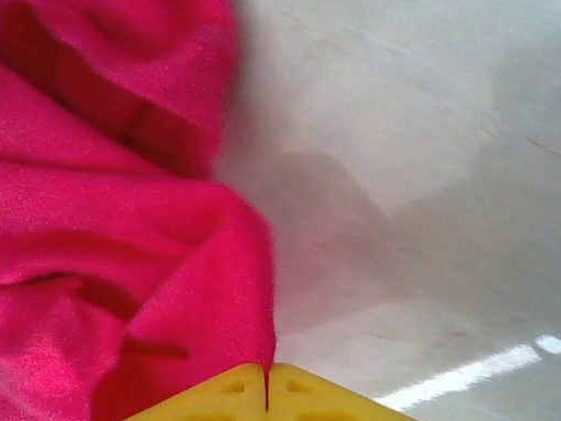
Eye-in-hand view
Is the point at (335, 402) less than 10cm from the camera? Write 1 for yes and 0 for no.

1

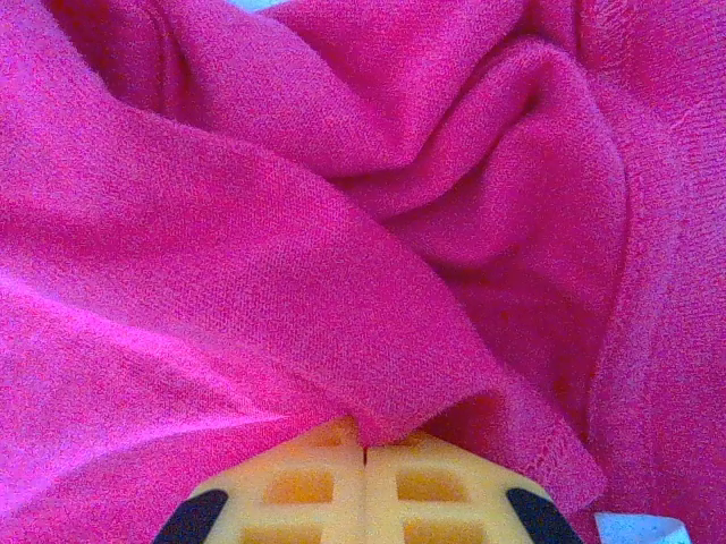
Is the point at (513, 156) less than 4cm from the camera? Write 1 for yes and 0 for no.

0

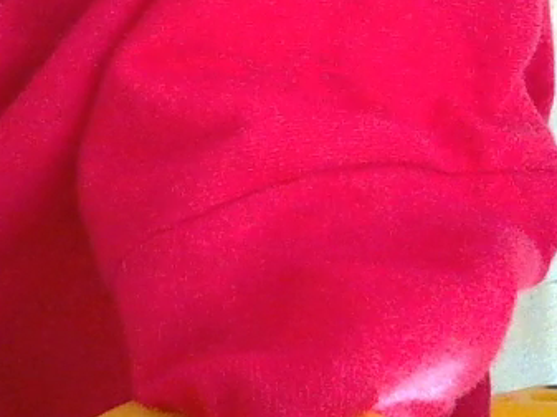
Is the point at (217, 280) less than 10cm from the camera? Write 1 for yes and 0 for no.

1

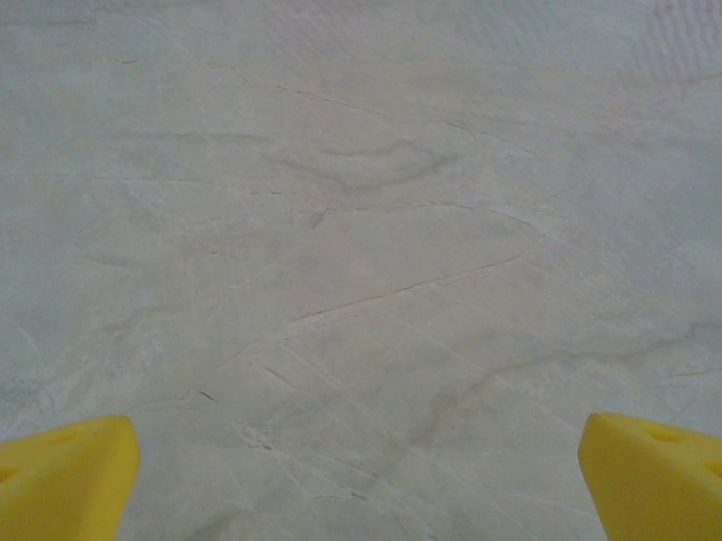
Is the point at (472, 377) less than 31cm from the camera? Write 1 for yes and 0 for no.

1

